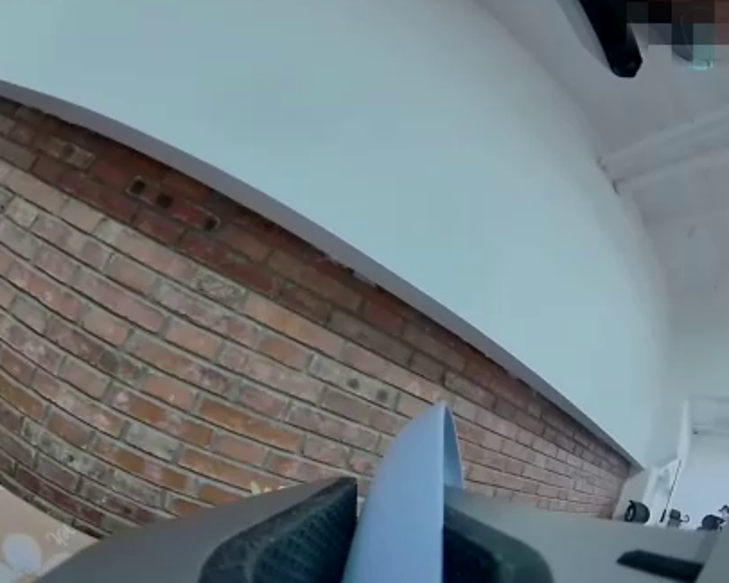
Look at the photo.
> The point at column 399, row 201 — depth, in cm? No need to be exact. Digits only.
59
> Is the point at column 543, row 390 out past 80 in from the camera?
no
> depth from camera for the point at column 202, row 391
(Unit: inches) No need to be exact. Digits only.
20
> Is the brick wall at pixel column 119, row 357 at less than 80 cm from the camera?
yes
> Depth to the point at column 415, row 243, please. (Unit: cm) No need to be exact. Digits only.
59
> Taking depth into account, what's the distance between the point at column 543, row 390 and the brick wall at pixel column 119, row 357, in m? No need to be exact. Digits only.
1.21
